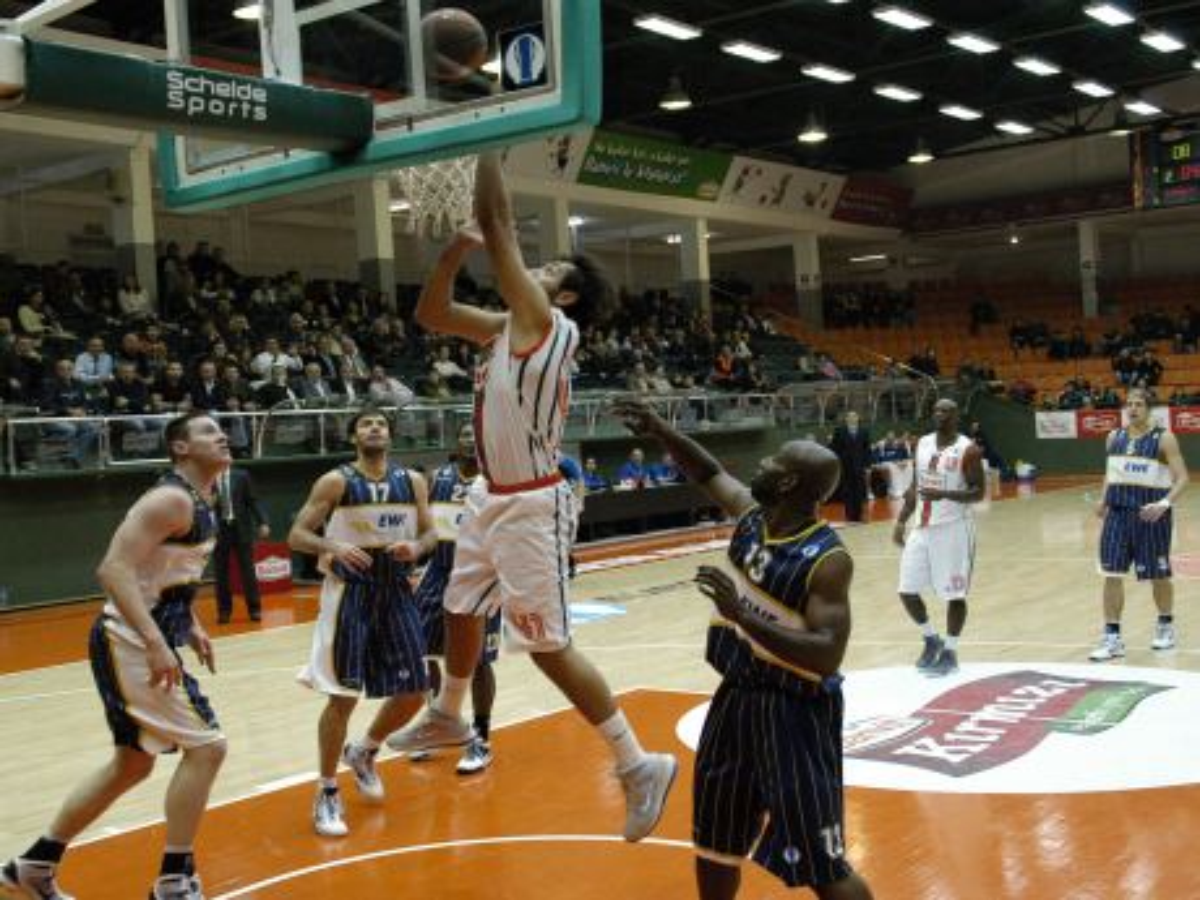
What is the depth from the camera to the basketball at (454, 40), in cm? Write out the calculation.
Edge pixels: (453, 7), (453, 81)
True size across the line of sight: about 29.3 cm
Size in the image = 81 - 7 = 74 px
Focal length: about 1330 px
Distance = focal length * true size / size in the image = 1330 * 29.3 / 74 = 526.6 cm
